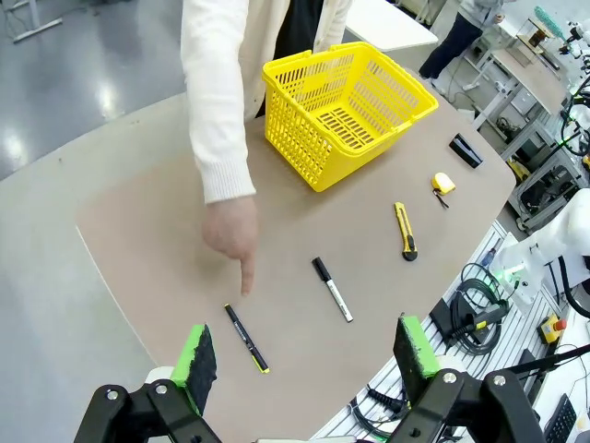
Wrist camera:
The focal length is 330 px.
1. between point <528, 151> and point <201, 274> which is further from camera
That would be point <528, 151>.
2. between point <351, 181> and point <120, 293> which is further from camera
That would be point <351, 181>.
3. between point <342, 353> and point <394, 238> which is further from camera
That would be point <394, 238>.
